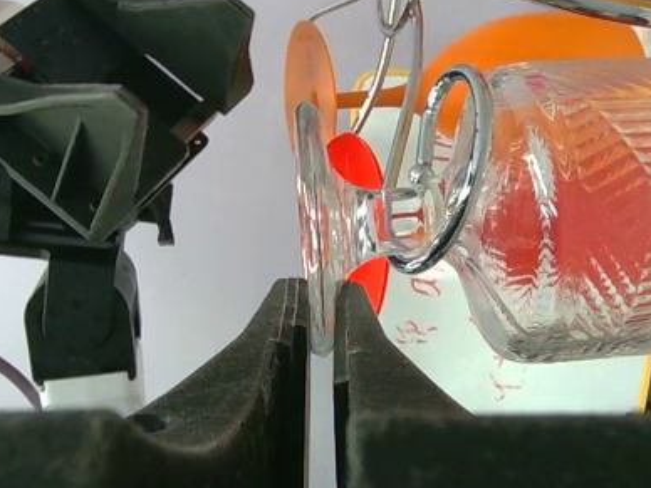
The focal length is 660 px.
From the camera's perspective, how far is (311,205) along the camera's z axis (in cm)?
12.3

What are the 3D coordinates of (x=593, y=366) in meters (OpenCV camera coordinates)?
(0.225, 0.103, 0.550)

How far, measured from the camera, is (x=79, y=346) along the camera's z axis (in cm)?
38.1

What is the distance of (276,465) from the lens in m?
0.087

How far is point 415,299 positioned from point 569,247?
0.495m

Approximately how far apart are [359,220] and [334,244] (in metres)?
0.010

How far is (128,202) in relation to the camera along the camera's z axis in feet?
0.880

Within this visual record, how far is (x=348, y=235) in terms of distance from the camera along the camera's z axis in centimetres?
12.7

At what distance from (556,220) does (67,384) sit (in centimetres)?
33.8

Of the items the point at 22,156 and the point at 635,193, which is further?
the point at 22,156

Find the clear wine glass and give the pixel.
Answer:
(646,208)

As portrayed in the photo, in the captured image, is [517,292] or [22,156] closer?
[517,292]

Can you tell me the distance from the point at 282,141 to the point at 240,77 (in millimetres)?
419

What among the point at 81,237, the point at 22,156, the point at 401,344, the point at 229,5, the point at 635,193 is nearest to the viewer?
the point at 635,193

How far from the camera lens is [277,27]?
2.197ft

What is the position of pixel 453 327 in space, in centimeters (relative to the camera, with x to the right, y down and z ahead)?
(11.7, 7.6, 59.9)

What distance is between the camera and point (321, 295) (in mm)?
126

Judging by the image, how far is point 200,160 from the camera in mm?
696
